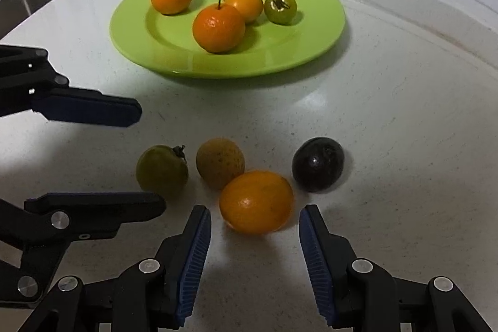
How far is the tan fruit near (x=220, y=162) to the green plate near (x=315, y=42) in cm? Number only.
12.6

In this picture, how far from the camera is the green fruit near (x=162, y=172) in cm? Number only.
13.2

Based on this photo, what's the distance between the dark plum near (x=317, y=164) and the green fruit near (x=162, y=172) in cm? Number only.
7.7

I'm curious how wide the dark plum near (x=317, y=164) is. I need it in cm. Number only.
2.7

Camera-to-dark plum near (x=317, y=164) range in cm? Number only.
13.8

